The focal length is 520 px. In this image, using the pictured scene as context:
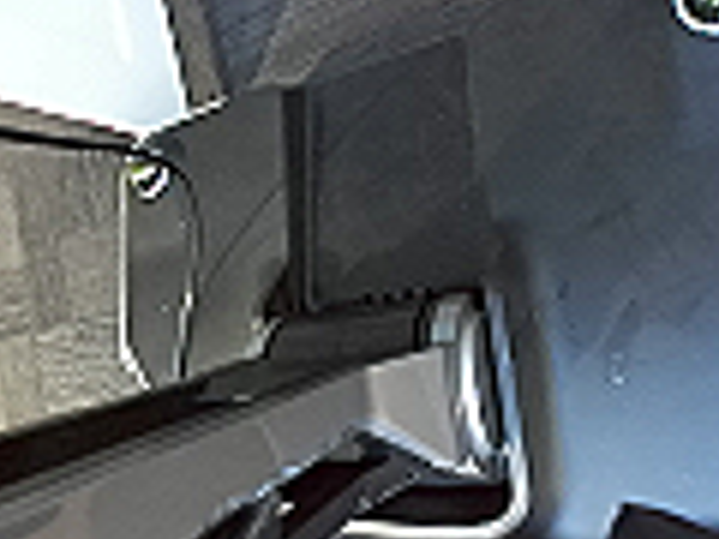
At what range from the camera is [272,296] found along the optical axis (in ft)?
1.631

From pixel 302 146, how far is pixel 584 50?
270 millimetres

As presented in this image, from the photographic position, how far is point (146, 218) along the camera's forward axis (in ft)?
1.930

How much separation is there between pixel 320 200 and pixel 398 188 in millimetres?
84

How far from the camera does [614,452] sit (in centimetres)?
36.0

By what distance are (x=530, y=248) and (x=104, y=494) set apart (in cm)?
34.1

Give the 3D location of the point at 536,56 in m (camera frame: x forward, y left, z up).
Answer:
(0.416, -0.140, 0.169)

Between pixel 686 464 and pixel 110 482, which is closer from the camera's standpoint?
pixel 110 482

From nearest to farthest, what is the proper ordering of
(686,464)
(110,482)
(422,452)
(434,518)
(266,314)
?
1. (110,482)
2. (422,452)
3. (686,464)
4. (434,518)
5. (266,314)

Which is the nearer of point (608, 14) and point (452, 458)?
point (452, 458)

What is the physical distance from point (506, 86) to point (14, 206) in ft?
3.359

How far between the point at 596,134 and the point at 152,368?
482mm

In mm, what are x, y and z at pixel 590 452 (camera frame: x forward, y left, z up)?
(367, -162, -129)

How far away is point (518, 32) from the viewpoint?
424mm

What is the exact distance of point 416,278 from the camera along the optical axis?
1.526 feet

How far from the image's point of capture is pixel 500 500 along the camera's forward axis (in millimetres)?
399

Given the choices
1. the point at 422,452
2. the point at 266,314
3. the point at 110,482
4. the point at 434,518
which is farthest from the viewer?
the point at 266,314

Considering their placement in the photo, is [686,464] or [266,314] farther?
[266,314]

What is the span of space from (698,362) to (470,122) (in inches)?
10.27

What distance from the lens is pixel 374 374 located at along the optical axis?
0.264m

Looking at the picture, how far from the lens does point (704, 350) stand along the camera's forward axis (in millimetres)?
344

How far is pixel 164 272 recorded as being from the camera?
1.864 feet

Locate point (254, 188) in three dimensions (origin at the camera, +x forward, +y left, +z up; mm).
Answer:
(527, 105, 81)
